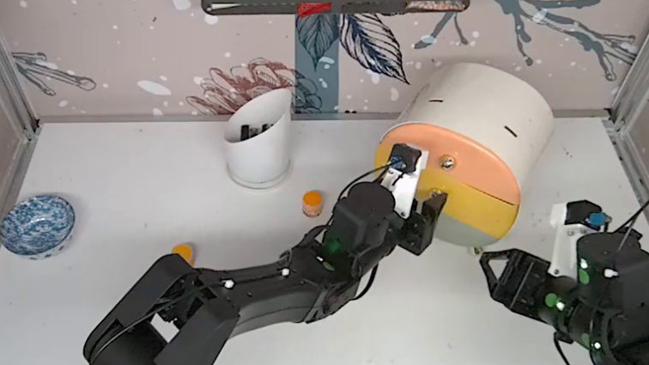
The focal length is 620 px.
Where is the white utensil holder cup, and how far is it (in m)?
(258, 136), 0.995 m
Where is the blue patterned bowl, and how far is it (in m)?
(38, 227), 1.046 m
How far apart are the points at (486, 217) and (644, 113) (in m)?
0.55
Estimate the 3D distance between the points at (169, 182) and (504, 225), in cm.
56.9
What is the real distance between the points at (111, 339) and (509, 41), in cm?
93.6
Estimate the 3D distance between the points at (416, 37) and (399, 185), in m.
0.48
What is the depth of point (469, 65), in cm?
99.1
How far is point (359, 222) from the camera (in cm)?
69.4
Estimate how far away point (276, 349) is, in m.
0.93
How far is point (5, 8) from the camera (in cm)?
107.2
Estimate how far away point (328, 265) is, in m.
0.73
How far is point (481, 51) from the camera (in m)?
1.19
